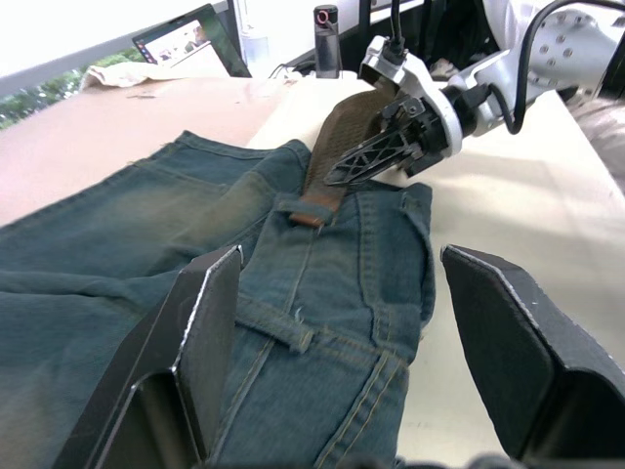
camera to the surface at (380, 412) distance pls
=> About 19.2 cm
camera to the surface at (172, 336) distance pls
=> About 6.2 cm
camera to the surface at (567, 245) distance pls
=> About 30.6 cm
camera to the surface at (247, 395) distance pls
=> About 20.1 cm
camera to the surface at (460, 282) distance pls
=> About 8.9 cm
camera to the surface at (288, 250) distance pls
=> About 28.9 cm
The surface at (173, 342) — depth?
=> About 6.1 cm
